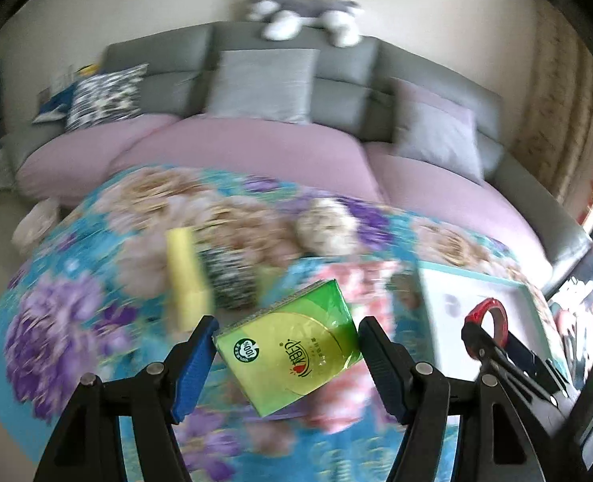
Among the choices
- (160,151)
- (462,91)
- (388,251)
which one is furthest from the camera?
(462,91)

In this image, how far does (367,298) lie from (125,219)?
37.3 cm

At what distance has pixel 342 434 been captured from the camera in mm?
175

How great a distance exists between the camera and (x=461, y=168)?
2.461 ft

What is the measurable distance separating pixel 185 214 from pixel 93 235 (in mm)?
162

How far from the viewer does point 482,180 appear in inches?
29.91

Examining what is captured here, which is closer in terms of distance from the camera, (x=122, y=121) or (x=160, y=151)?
(x=160, y=151)

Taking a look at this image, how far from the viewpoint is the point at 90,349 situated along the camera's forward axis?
0.584 feet

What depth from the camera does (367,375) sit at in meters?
0.184

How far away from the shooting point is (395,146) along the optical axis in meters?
0.795

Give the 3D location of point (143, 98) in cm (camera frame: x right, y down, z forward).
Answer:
(-73.2, -71.9, 88.2)

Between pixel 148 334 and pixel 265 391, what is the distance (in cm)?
19.7

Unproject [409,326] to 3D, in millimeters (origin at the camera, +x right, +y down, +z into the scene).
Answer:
(144, 107, 275)

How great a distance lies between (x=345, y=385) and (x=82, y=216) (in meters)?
0.483

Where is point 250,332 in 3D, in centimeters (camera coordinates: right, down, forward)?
(-1.9, 3.8, 9.4)

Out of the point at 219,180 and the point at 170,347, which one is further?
the point at 219,180

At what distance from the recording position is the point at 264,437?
0.164 m

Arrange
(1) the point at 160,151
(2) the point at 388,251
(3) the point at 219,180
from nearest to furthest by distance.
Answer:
(2) the point at 388,251
(3) the point at 219,180
(1) the point at 160,151

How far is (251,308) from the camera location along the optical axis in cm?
26.5

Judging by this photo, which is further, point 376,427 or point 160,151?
point 160,151

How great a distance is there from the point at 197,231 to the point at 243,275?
127 millimetres

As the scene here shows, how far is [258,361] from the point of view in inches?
3.60

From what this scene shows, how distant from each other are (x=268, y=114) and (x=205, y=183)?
0.495m
